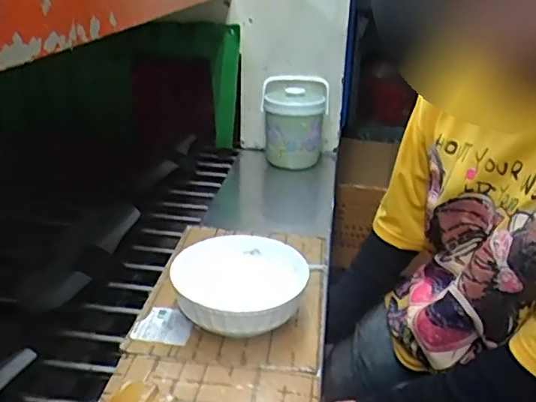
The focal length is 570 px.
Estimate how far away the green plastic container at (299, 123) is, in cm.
128.2
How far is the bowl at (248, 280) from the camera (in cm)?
75.4
